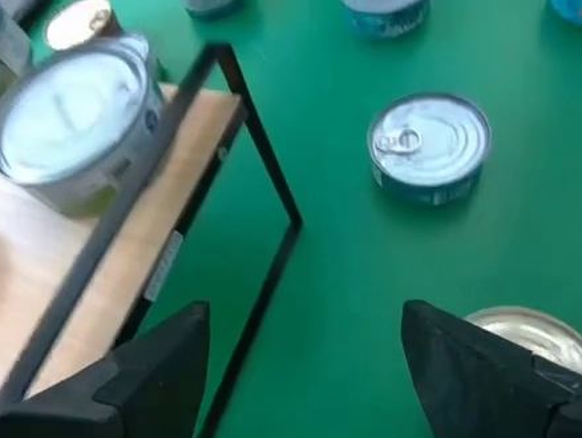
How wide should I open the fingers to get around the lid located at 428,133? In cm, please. 8.3 centimetres
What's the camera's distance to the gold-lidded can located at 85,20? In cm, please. 47.9 centimetres
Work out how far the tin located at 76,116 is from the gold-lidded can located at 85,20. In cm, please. 35.7 centimetres
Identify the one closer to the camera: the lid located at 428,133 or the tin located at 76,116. the tin
